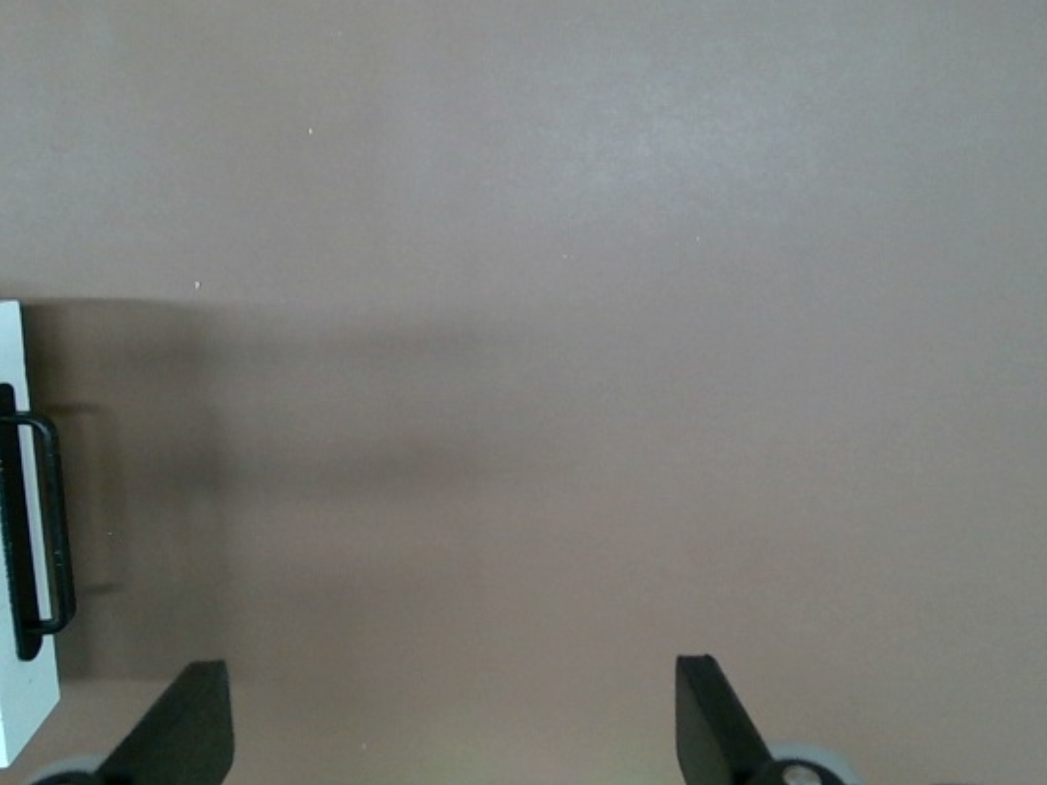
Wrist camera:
Q1. To centre the handle in the photo, should the handle be slid right or left, as seen from the camera?
A1. right

Q2. From which side should air be blown at the handle to move it away from the photo's middle, left or right?
A2. right

